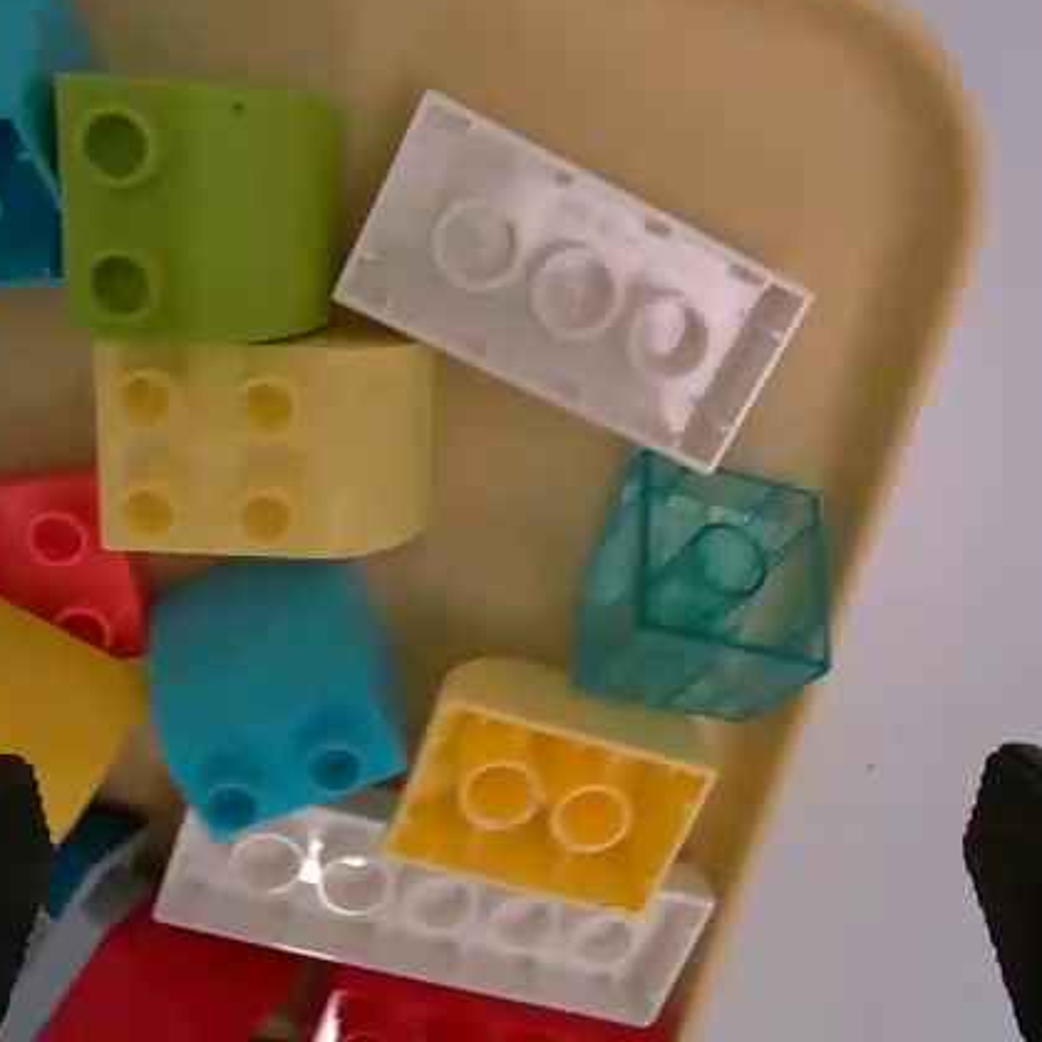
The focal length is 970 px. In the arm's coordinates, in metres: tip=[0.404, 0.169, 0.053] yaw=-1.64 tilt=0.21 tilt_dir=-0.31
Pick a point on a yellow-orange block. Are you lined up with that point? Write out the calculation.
Yellow-orange block: at (554, 792)
Spot straight below the gripper: (489, 546)
Offset right in the image ~ 0.010 m
Offset up in the image ~ -0.036 m
Image right, in the arm's axes = (cos(yaw), sin(yaw)) = (cos(-1.64), sin(-1.64)) = (-0.069, -0.998)
Image up, in the arm's axes = (-sin(yaw), cos(yaw)) = (0.998, -0.069)
Move = offset right * image right + offset up * image up = 0.010 * (-0.069, -0.998) + (-0.036) * (0.998, -0.069) = (-0.037, -0.007) m
Target = tip + move = (0.404, 0.169) + (-0.037, -0.007) = (0.367, 0.162) m
Distance to move = sqrt((-0.037)**2 + (-0.007)**2) = 0.038 m
Lined up (within 0.02 m)? 0.038 >= 0.02, so no
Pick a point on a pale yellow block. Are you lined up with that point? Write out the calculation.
Pale yellow block: at (284, 447)
Spot straight below the gripper: (489, 546)
Offset right in the image ~ -0.030 m
Offset up in the image ~ 0.025 m
Image right, in the arm's axes = (cos(yaw), sin(yaw)) = (cos(-1.64), sin(-1.64)) = (-0.069, -0.998)
Image up, in the arm's axes = (-sin(yaw), cos(yaw)) = (0.998, -0.069)
Move = offset right * image right + offset up * image up = -0.030 * (-0.069, -0.998) + 0.025 * (0.998, -0.069) = (0.027, 0.028) m
Target = tip + move = (0.404, 0.169) + (0.027, 0.028) = (0.431, 0.197) m
Distance to move = sqrt(0.027**2 + 0.028**2) = 0.039 m
Lined up (within 0.02 m)? 0.039 >= 0.02, so no
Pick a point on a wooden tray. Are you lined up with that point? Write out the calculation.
Wooden tray: at (743, 85)
Spot straight below the gripper: (489, 546)
Offset right in the image ~ 0.040 m
Offset up in the image ~ 0.075 m
Image right, in the arm's axes = (cos(yaw), sin(yaw)) = (cos(-1.64), sin(-1.64)) = (-0.069, -0.998)
Image up, in the arm's axes = (-sin(yaw), cos(yaw)) = (0.998, -0.069)
Move = offset right * image right + offset up * image up = 0.040 * (-0.069, -0.998) + 0.075 * (0.998, -0.069) = (0.072, -0.045) m
Target = tip + move = (0.404, 0.169) + (0.072, -0.045) = (0.476, 0.124) m
Distance to move = sqrt(0.072**2 + (-0.045)**2) = 0.085 m
Lined up (within 0.02 m)? 0.085 >= 0.02, so no
